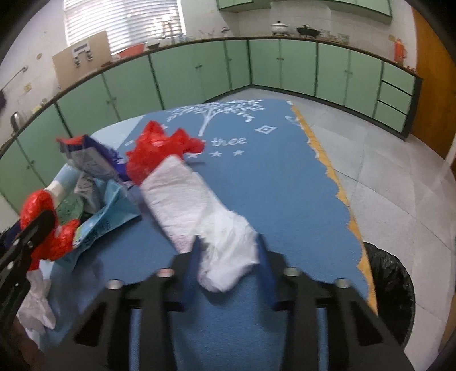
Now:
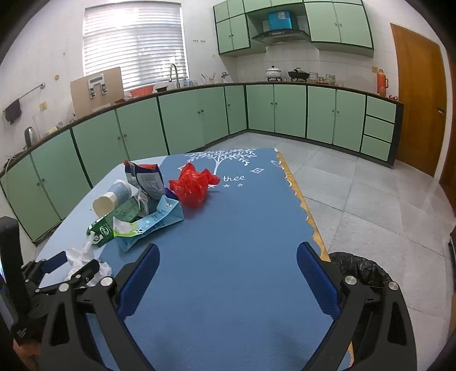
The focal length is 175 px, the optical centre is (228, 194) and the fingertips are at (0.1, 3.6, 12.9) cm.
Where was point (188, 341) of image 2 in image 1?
out of view
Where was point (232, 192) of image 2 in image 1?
[224, 163]
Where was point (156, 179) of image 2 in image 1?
[94, 158]
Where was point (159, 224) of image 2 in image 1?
[103, 228]
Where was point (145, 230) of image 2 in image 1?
[83, 240]
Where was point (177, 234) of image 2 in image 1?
[132, 239]
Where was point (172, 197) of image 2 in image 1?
[125, 181]
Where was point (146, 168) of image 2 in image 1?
[76, 144]
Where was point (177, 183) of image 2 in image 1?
[132, 158]
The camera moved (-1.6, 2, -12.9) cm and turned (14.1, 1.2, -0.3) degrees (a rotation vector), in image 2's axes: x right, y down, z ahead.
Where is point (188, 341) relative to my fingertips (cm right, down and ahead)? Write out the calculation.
Same point in image 1: out of view, so can't triangulate
Depth by eye ~ 11.9 cm
Right of the camera ~ -3.8 cm
Down from the camera ~ 14.0 cm
Offset = (right, down, depth) - fingertips = (-3.8, 14.0, 11.9) - (0.1, 3.6, 12.9) = (-3.9, 10.4, -1.0) cm
Between the fingers? no
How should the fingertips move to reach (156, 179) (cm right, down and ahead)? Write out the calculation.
Same point in image 1: (94, 158)
Lens distortion: too large to triangulate
Depth by eye ~ 25.6 cm
Right of the camera ~ -11.2 cm
Down from the camera ~ -2.3 cm
Offset = (right, down, depth) - fingertips = (-11.2, -2.3, 25.6) - (0.1, 3.6, 12.9) = (-11.3, -5.9, 12.7) cm
Between the fingers? no
